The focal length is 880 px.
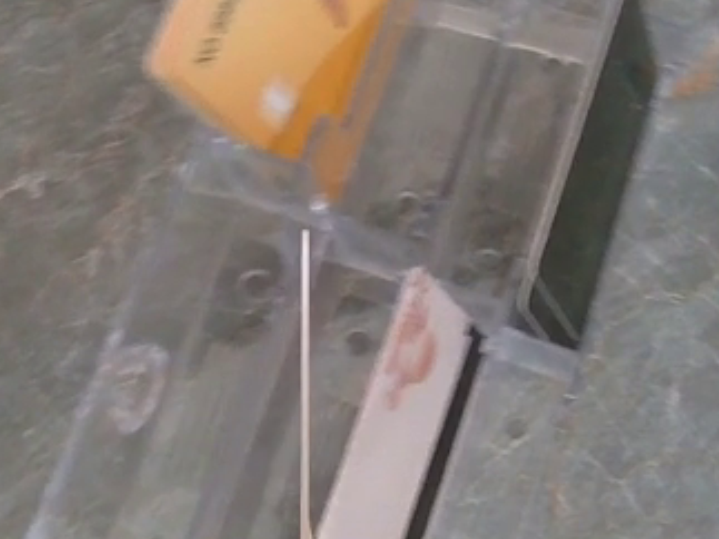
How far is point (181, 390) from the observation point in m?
0.253

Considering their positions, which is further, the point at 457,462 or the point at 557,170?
the point at 457,462

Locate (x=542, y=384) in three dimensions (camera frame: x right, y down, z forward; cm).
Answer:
(5.2, 3.3, 25.5)

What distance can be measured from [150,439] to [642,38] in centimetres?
17.8

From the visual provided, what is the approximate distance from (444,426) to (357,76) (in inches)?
3.30

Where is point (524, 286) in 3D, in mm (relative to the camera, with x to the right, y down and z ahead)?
(38, 4, 208)

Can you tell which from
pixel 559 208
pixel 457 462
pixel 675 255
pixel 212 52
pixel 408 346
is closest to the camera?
pixel 212 52

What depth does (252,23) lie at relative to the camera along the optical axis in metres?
0.171

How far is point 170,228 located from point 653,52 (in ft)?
0.493

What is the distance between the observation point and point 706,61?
0.287 m

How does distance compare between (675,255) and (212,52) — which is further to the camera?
(675,255)

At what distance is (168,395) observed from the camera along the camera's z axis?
0.830 ft

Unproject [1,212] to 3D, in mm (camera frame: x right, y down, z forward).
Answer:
(-112, -18, 268)

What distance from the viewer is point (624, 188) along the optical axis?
268 mm

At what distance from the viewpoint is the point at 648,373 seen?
0.848 feet

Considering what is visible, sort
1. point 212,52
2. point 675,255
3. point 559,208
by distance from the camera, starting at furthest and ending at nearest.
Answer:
point 675,255 > point 559,208 > point 212,52

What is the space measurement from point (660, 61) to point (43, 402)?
8.55 inches

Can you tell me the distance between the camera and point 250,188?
0.270m

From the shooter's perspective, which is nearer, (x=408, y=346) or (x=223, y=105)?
(x=223, y=105)

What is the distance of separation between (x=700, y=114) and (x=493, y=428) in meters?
0.118

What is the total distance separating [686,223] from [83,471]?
0.194 metres

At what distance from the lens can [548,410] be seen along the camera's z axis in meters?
0.253

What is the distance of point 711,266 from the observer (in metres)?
0.268
